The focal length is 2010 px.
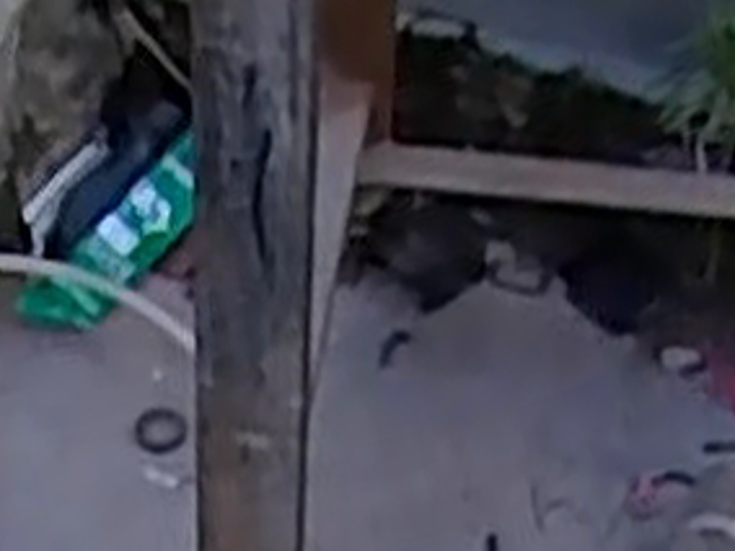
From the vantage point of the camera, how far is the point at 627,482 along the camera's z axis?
1.398m

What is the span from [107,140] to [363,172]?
24.8cm

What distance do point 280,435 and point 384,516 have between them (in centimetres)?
33.8

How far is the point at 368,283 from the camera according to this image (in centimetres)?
149.3

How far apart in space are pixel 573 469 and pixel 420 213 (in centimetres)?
23.2

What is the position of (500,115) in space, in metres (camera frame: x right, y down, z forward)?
(0.101, -0.122, 1.525)

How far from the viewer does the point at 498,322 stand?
4.920 ft

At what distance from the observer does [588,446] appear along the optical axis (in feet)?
4.664

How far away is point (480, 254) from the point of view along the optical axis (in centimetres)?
152.3

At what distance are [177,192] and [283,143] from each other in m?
0.595

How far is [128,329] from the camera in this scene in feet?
4.937

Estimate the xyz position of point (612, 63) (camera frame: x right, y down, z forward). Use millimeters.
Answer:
(184, -159, 1510)

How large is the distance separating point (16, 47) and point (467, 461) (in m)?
0.473

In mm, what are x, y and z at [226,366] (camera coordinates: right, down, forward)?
(-74, 48, 1063)

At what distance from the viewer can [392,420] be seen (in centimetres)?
143.6

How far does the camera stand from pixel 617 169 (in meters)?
1.405

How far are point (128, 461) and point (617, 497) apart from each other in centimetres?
34.8

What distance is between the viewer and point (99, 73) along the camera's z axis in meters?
1.581
